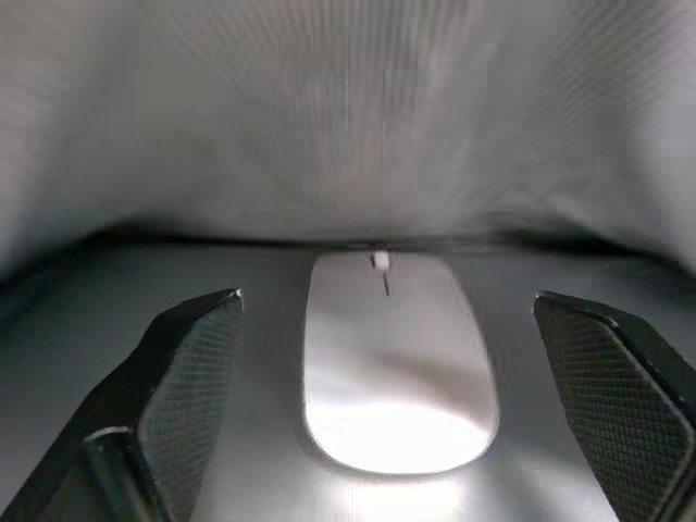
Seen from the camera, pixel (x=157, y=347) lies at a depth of 69 mm.
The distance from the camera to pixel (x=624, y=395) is 69 mm.
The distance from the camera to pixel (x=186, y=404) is 68 mm.
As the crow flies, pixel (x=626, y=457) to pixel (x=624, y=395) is 10 mm.
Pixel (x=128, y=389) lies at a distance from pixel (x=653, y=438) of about 77 mm.
